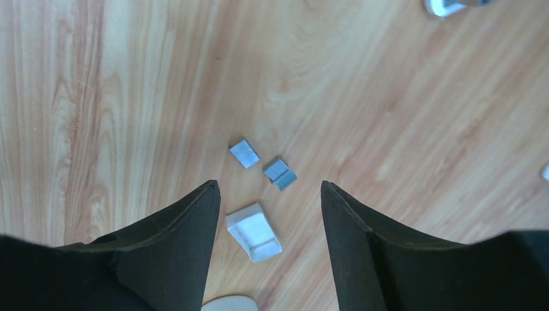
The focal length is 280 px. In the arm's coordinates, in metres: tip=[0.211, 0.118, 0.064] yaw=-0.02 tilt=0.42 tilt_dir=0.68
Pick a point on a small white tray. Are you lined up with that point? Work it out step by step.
Small white tray: pixel (254, 232)
Spot straight below the gripper: (240, 143)
Error right in the picture ≈ 0.004 m
Error up in the picture ≈ -0.083 m
Picture right, in the arm's axes = (cos(yaw), sin(yaw)) = (cos(-0.02), sin(-0.02)) = (1.000, -0.020)
Picture up, in the arm's axes = (-sin(yaw), cos(yaw)) = (0.020, 1.000)
Move = error right · picture right + error up · picture up = 0.004 · (1.000, -0.020) + (-0.083) · (0.020, 1.000) = (0.002, -0.083) m
Target = tip + move = (0.211, 0.118) + (0.002, -0.083) = (0.213, 0.035) m
Length of the move = √(0.002² + (-0.083)²) = 0.083 m
Lined up (within 0.02 m)? 0.083 ≥ 0.02, so no
